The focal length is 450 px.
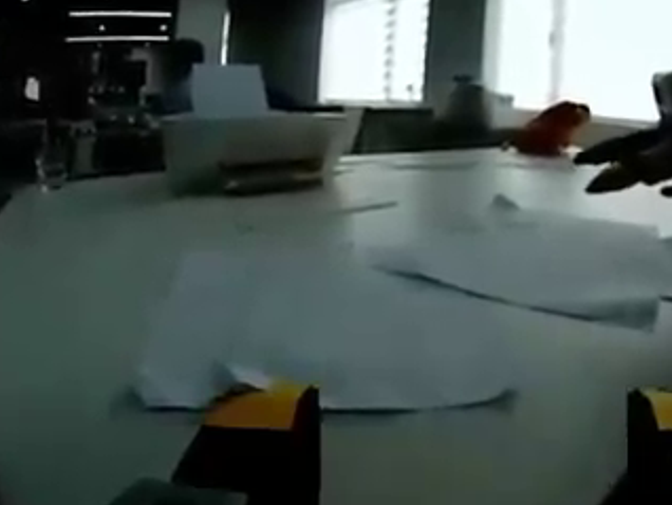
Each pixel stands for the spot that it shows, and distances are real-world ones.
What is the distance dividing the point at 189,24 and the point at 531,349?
5.782 meters

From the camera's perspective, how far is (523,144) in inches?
66.22

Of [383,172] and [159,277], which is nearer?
[159,277]

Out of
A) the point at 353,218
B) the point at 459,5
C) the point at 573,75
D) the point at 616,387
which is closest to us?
the point at 616,387

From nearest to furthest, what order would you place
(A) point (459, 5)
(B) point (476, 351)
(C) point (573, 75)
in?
1. (B) point (476, 351)
2. (C) point (573, 75)
3. (A) point (459, 5)

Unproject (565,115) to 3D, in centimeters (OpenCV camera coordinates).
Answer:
(92.9, -55.9, 159.1)

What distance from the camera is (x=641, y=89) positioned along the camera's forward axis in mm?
1920

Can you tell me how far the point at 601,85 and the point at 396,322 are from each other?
2.525 m

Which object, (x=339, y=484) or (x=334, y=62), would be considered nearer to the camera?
(x=339, y=484)

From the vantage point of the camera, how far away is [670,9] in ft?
5.345

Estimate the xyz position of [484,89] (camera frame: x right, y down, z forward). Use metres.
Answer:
(0.848, -0.949, 2.370)

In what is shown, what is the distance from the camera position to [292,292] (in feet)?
1.397

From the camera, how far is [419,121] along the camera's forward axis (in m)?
1.940

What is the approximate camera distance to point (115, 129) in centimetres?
288.7

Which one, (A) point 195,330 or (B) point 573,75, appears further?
(B) point 573,75

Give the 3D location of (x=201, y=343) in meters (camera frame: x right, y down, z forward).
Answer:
(-0.107, 0.071, 0.333)

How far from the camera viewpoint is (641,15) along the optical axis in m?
1.794

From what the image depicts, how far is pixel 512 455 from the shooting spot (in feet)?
0.685

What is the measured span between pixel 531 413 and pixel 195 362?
22.6 centimetres

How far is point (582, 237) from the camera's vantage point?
1.811ft

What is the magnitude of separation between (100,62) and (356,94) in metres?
3.730

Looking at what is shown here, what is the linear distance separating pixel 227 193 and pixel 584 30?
2436 millimetres

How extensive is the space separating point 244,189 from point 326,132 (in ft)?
0.813
